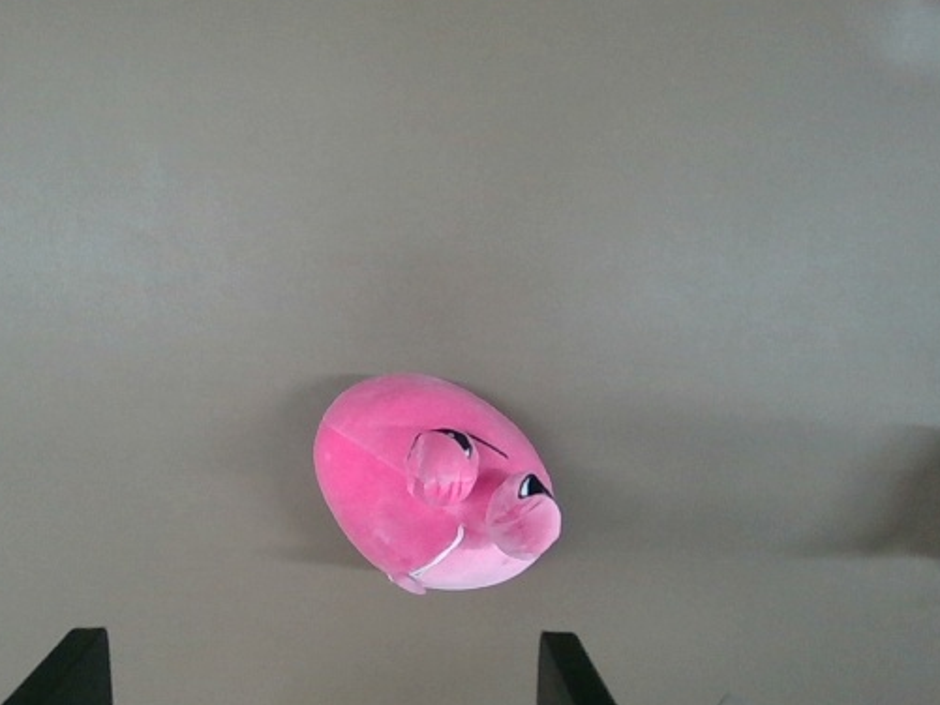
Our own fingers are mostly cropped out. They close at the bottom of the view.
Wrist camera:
Question: Where does the pink toy at column 432, row 509 sit, left or right, with respect to the gripper?
Answer: right

Question: Robot self-check: advance 17 centimeters in gripper direction; still short of the pink toy at column 432, row 509?
Answer: Yes.

